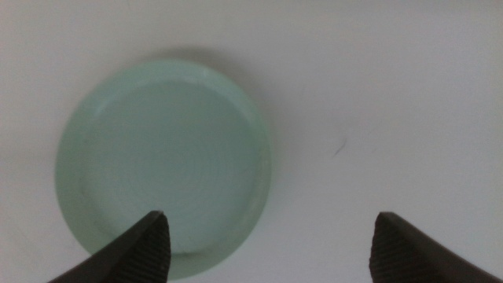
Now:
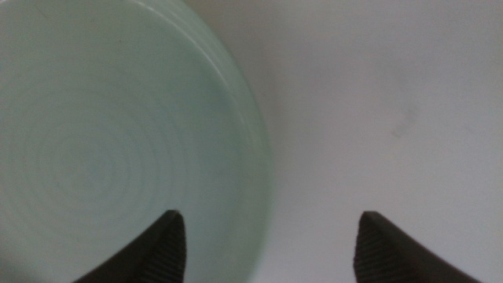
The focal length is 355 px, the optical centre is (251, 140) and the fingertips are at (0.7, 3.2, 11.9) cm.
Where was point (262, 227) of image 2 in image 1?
[265, 203]
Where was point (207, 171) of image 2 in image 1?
[237, 169]
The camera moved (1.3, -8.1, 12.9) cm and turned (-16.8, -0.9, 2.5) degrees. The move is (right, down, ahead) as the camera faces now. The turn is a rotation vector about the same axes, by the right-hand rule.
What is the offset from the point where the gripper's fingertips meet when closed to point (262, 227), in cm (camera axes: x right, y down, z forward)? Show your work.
In image 1: (265, 203)
Lens distortion: small
Corrected for the turn = (265, 203) rotated by (16.8, 0.9, -2.5) degrees = (271, 97)
Disparity in y = 97 - 227 = -130 px
Pixels from centre = 97 - 140 = -43 px
Depth = (focal length * move down - pixels from centre * move ahead) / disparity = (355 * (-8.1) - (-43) * 12.9) / (-130) = (-2875.5 - (-554.7)) / (-130) = -2320.8 / (-130) = 17.9 cm
Right of the camera = (x - centre x) * depth / focal length = (262 - 251) * 17.9 / 355 = 0.6 cm
Down from the camera = (y - centre y) * depth / focal length = (227 - 140) * 17.9 / 355 = 4.4 cm
From the fingertips = (right, down, depth) - fingertips = (0.6, 4.4, 17.9) - (0.7, 3.2, 11.9) = (-0.1, 1.2, 6.0) cm
Is that point where the fingertips would close? no
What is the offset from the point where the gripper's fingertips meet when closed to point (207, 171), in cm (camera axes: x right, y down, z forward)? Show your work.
In image 1: (237, 169)
Lens distortion: small
Corrected for the turn = (237, 169) rotated by (16.8, 0.9, -2.5) degrees = (241, 64)
Disparity in y = 64 - 171 = -107 px
Pixels from centre = 64 - 140 = -76 px
Depth = (focal length * move down - pixels from centre * move ahead) / disparity = (355 * (-8.1) - (-76) * 12.9) / (-107) = (-2875.5 - (-980.4)) / (-107) = -1895.1 / (-107) = 17.7 cm
Right of the camera = (x - centre x) * depth / focal length = (207 - 251) * 17.7 / 355 = -2.2 cm
Down from the camera = (y - centre y) * depth / focal length = (171 - 140) * 17.7 / 355 = 1.5 cm
From the fingertips = (right, down, depth) - fingertips = (-2.2, 1.5, 17.7) - (0.7, 3.2, 11.9) = (-2.9, -1.7, 5.8) cm
Is that point where the fingertips would close? no
